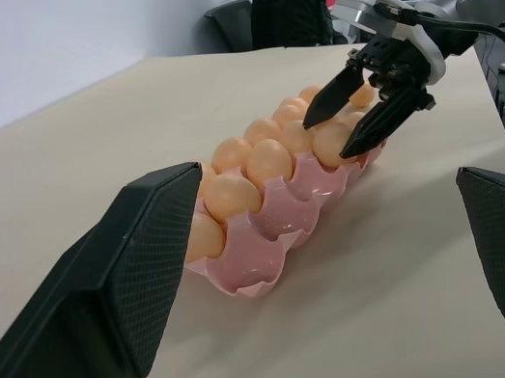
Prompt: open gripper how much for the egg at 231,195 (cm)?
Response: About 3.4 cm.

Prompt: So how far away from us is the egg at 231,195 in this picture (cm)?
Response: Looks like 24.3 cm.

